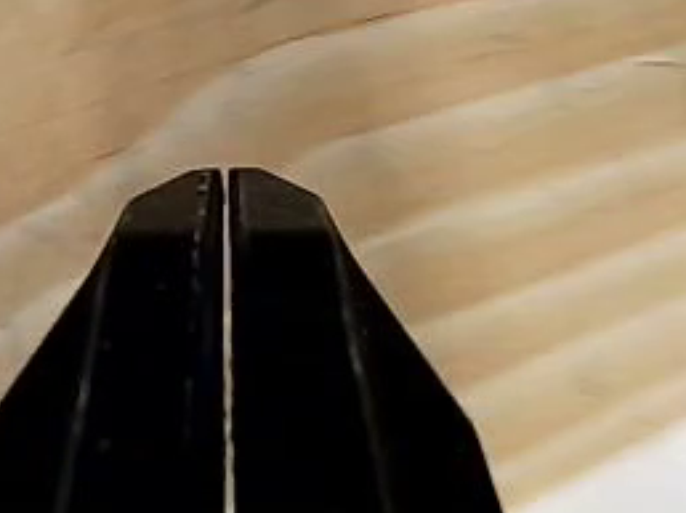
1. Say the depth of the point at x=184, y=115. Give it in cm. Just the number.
11.8
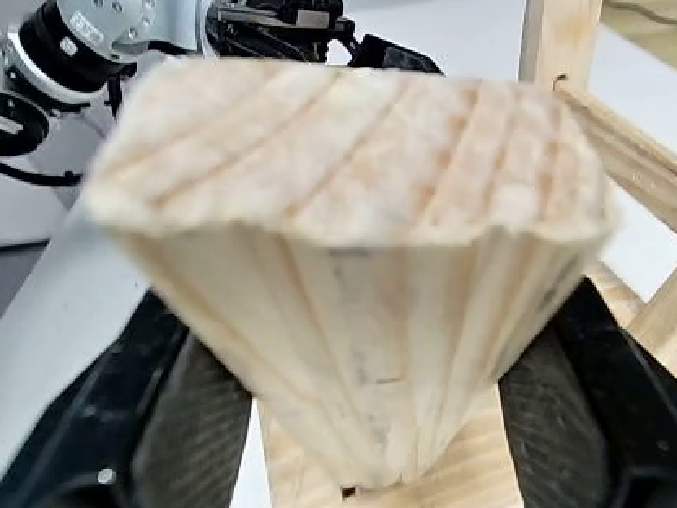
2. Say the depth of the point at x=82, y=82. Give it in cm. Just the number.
36.3
